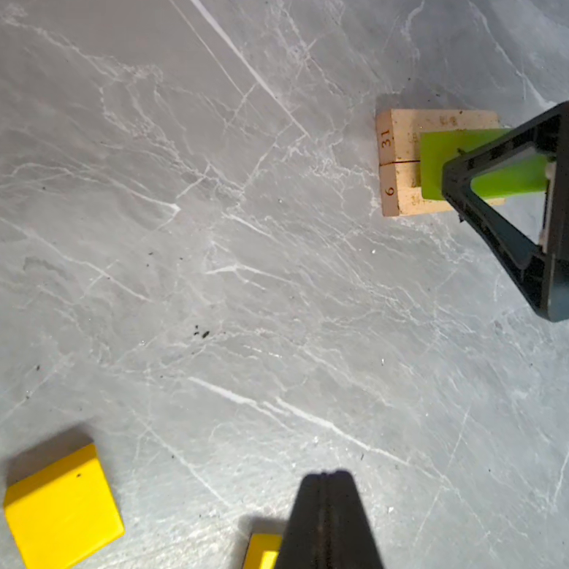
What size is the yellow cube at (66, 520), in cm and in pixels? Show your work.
Physical span ≈ 3.3 cm
Edge pixels: (41, 471), (86, 557)
Apparent span = √((86 - 41)² + (557 - 471)²) = 97 px
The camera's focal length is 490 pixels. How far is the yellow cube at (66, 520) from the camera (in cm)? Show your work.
Distance = focal length · physical span / apparent span = 490 · 3.3 / 97 = 16.7 cm
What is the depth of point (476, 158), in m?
0.20
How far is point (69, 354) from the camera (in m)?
0.18
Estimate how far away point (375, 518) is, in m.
0.24
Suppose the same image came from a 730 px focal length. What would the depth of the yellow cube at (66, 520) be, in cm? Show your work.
Distance = focal length · physical span / apparent span = 730 · 3.3 / 97 = 24.8 cm
